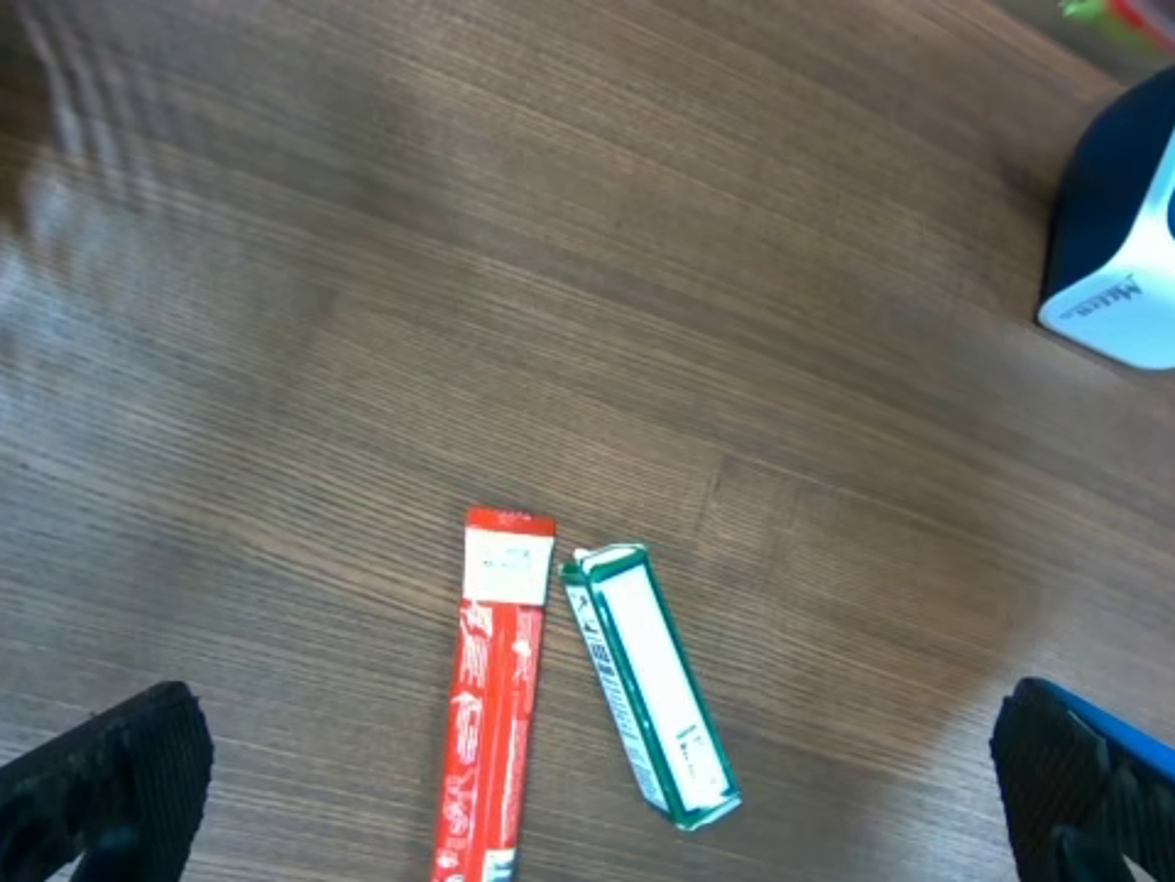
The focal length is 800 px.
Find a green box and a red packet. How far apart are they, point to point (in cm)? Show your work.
Green box: at (671, 743), depth ≈ 26.8 cm
Red packet: at (510, 537), depth ≈ 28.9 cm
Gap across the image ≈ 8.8 cm
Depth gap = 28.9 − 26.8 = 2.1 cm
Distance = √(gap across the image² + depth gap²) = √(8.8² + 2.1²) = 9.0 cm
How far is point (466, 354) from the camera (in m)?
0.302
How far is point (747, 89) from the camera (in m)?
0.357
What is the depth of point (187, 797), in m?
0.091
